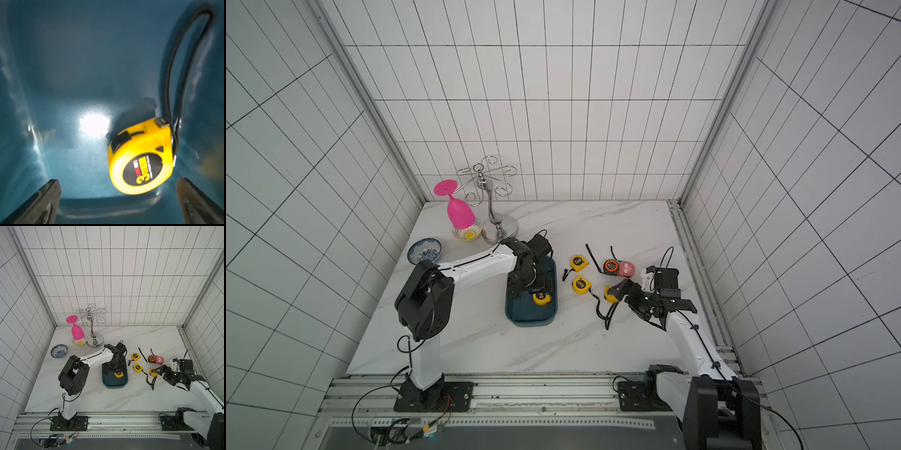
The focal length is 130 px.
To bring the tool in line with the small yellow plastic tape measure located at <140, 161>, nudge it right.
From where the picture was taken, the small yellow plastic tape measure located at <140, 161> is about 9.8cm away.
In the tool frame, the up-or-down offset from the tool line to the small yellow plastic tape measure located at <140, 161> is 1.2cm up.
